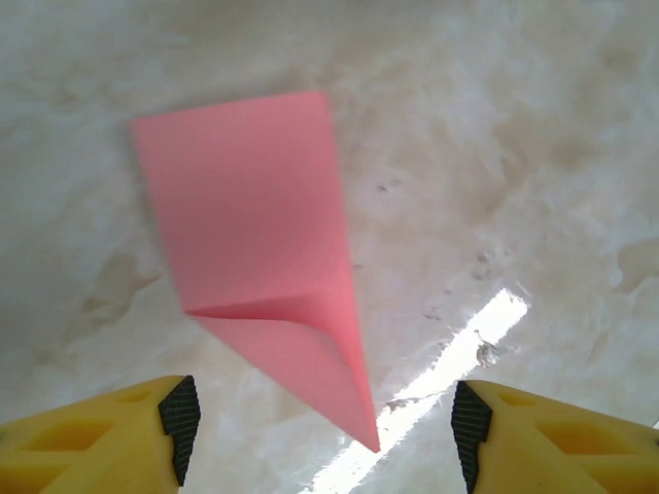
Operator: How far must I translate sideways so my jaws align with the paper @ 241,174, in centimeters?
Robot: My estimate is 4.6 centimeters to the left.
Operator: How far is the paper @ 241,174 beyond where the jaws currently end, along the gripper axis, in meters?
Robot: 0.148 meters ahead.
